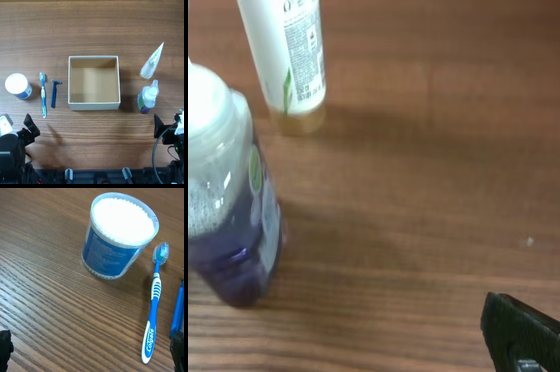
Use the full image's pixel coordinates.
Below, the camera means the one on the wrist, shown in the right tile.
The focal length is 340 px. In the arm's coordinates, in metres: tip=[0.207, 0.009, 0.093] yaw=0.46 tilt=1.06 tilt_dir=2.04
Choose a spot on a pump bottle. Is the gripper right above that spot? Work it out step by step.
Pump bottle: pixel (205, 186)
Where the gripper would land: (334, 364)
Gap right in the image ≈ -0.048 m
Gap up in the image ≈ 0.047 m
Image right, in the arm's axes = (cos(yaw), sin(yaw)) = (cos(0.46), sin(0.46)) = (0.896, 0.444)
Image up, in the arm's axes = (-sin(yaw), cos(yaw)) = (-0.444, 0.896)
Move = gap right · image right + gap up · image up = -0.048 · (0.896, 0.444) + 0.047 · (-0.444, 0.896) = (-0.064, 0.021) m
Goal = tip + move = (0.207, 0.009) + (-0.064, 0.021) = (0.143, 0.030) m
Distance to move = √((-0.064)² + 0.021²) = 0.067 m
Lined up (within 0.02 m)? 0.067 ≥ 0.02, so no
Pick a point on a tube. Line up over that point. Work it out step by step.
Tube: pixel (284, 57)
Where the gripper would land: (334, 364)
Gap right in the image ≈ -0.032 m
Gap up in the image ≈ 0.170 m
Image right, in the arm's axes = (cos(yaw), sin(yaw)) = (cos(0.46), sin(0.46)) = (0.896, 0.444)
Image up, in the arm's axes = (-sin(yaw), cos(yaw)) = (-0.444, 0.896)
Move = gap right · image right + gap up · image up = -0.032 · (0.896, 0.444) + 0.170 · (-0.444, 0.896) = (-0.104, 0.138) m
Goal = tip + move = (0.207, 0.009) + (-0.104, 0.138) = (0.103, 0.147) m
Distance to move = √((-0.104)² + 0.138²) = 0.173 m
Lined up to begin with (within 0.02 m)? 0.173 ≥ 0.02, so no
